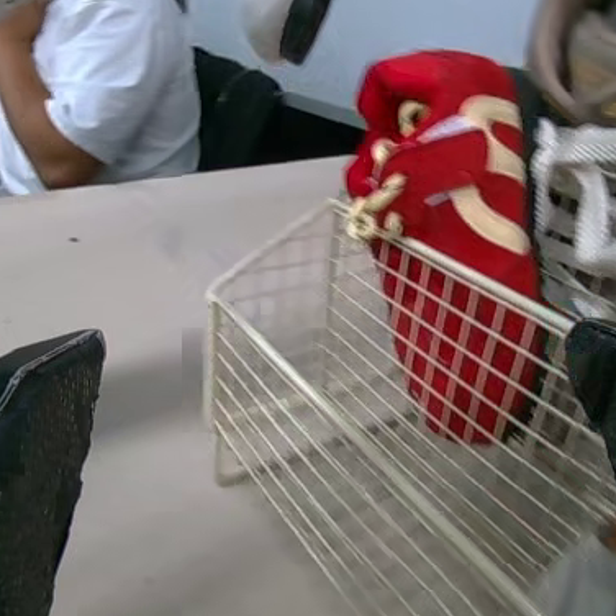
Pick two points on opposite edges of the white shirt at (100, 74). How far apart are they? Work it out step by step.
True size ≈ 20.5 cm
Endpoints: (47, 87), (192, 52)
Apparent size = √((192 - 47)² + (87 - 52)²) = 149 px
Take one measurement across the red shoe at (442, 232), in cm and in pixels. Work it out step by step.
True size ≈ 15.5 cm
Endpoints: (424, 52), (464, 442)
Apparent size = √((464 - 424)² + (442 - 52)²) = 392 px
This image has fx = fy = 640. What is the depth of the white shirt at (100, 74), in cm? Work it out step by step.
Depth = focal length · true size / apparent size = 640 · 20.5 / 149 = 88.1 cm
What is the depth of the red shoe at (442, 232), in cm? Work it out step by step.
Depth = focal length · true size / apparent size = 640 · 15.5 / 392 = 25.3 cm
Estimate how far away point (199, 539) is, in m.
0.28
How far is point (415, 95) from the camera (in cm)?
25.4
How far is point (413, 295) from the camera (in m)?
0.26
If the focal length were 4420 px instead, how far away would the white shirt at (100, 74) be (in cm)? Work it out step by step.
Depth = focal length · true size / apparent size = 4420 · 20.5 / 149 = 608.1 cm
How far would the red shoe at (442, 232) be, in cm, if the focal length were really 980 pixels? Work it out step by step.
Depth = focal length · true size / apparent size = 980 · 15.5 / 392 = 38.8 cm
